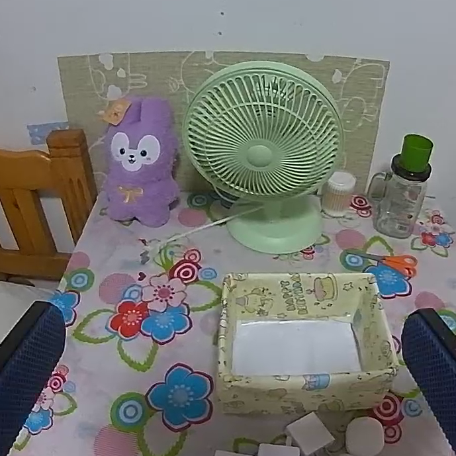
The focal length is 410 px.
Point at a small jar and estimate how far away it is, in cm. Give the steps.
Pixel: (340, 193)
Opposite edges: (331, 216), (342, 171)
Size in pixels = sqrt((342 - 331)^2 + (216 - 171)^2) = 46 px
True size ≈ 8.9 cm
Depth = focal length * true size / size in pixels = 410 * 8.9 / 46 = 79.3 cm
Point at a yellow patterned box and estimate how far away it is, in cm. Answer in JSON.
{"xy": [302, 392], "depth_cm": 39.3}
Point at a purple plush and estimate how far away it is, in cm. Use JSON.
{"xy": [138, 163], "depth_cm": 68.6}
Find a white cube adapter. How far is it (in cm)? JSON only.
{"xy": [310, 433], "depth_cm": 40.0}
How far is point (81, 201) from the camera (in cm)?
79.4
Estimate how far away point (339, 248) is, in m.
0.69
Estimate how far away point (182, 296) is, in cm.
60.4
